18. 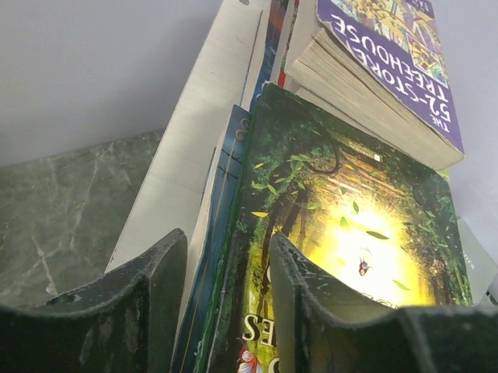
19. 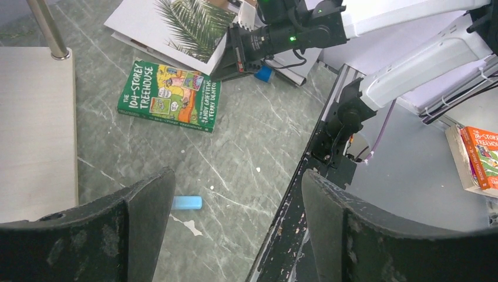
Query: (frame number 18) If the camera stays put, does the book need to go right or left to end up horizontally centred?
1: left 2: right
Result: 1
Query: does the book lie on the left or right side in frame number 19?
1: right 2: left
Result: 2
